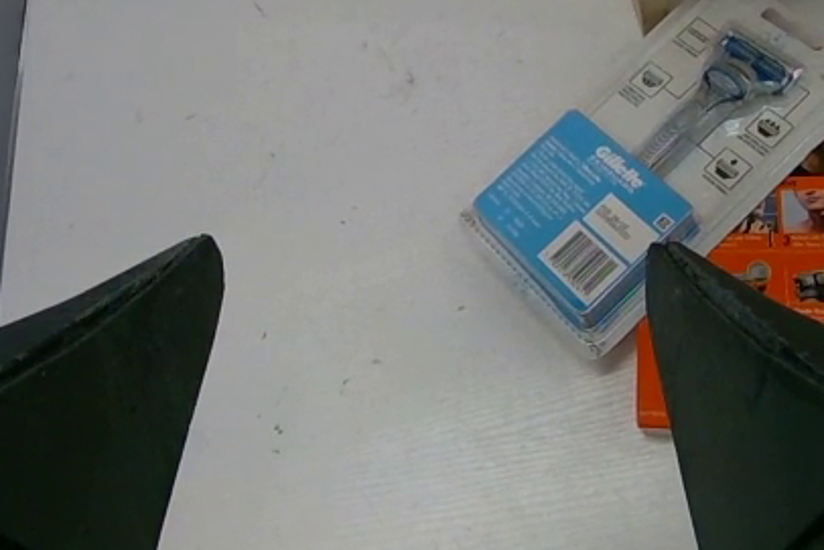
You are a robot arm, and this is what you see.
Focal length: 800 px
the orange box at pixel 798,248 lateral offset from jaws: Right by 15.2 centimeters
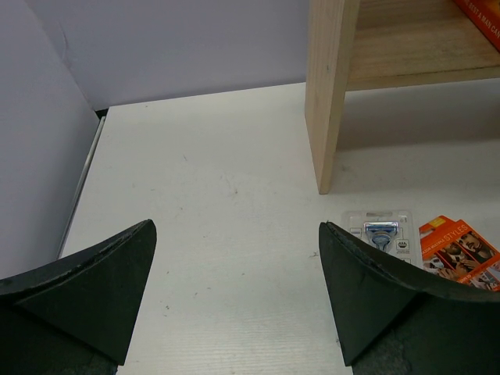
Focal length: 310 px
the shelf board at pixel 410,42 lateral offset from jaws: Right by 19.5 centimeters
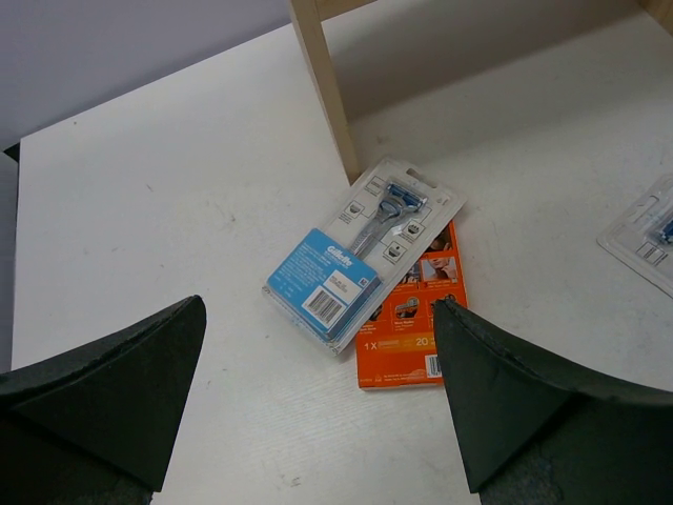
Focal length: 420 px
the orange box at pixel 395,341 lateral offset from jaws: Right by 5.6 centimeters
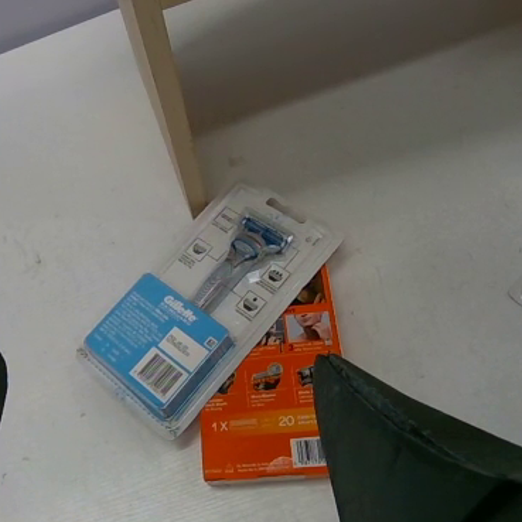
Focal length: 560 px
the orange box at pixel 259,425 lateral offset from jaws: Right by 5.6 centimeters
